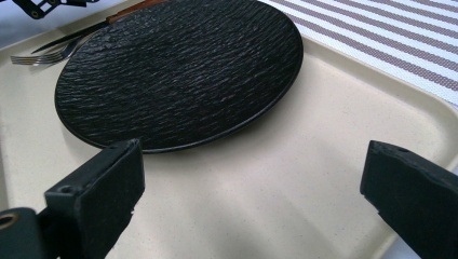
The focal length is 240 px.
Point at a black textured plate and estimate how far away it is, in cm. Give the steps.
Location: (178, 69)
Edges: (59, 114), (299, 34)
Apparent size = sqrt((299 - 59)^2 + (114 - 34)^2) = 253 px
True size: about 20.4 cm
Distance from the camera = focal length * true size / apparent size = 240 * 20.4 / 253 = 19.4 cm
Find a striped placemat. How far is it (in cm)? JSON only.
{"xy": [399, 43], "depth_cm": 21.3}
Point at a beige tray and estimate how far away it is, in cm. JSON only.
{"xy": [350, 92], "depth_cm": 17.9}
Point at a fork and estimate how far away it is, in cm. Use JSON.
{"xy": [37, 57], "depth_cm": 26.5}
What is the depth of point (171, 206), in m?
0.14
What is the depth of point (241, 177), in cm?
14.9
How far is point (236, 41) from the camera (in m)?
0.22
